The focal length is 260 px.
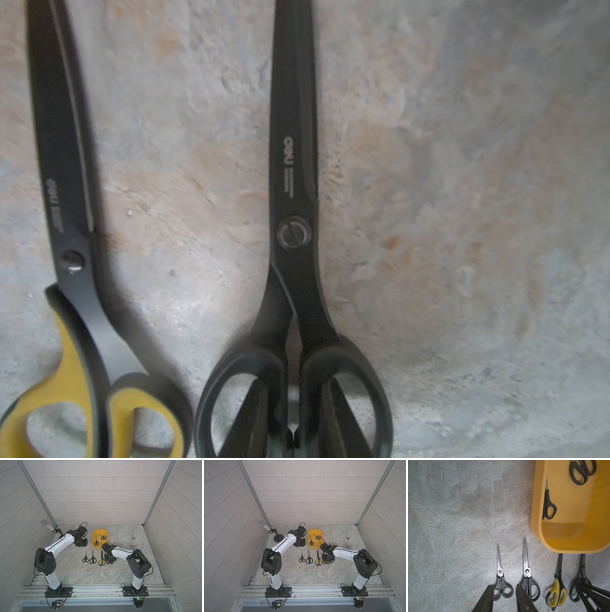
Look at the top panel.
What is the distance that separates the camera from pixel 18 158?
0.259 feet

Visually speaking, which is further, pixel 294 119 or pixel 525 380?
pixel 525 380

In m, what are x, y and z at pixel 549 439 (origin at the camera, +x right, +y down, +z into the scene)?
(0.097, 0.077, 0.102)

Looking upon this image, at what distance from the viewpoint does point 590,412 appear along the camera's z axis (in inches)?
3.90

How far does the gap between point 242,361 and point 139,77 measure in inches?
3.46

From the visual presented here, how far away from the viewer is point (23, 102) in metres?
0.075

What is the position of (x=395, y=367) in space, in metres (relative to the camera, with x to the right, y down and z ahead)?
(0.033, 0.048, 0.095)

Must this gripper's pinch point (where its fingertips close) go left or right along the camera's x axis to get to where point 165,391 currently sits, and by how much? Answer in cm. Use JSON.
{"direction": "left", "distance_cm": 5.0}

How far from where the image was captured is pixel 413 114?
7.6 centimetres

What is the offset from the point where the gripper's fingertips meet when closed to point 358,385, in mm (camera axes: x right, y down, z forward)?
(24, 0, 3)

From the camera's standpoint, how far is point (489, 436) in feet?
0.336

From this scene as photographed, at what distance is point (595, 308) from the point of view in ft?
0.292

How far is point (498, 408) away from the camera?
3.90 inches

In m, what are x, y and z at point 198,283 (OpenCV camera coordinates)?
(-0.038, 0.018, 0.088)

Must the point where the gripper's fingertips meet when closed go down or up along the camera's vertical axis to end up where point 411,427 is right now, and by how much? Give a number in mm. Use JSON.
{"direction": "down", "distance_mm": 19}

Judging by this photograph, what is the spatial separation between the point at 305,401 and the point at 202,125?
0.091m

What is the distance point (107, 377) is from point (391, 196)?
116 mm

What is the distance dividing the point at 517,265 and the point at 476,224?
0.020 m

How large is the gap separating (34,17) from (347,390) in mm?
144

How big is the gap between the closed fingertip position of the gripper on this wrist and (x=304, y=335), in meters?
0.022

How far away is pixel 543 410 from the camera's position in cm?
9.9

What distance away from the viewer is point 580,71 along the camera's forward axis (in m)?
0.073

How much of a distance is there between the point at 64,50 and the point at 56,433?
0.144 metres

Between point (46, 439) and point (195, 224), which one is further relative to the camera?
point (46, 439)
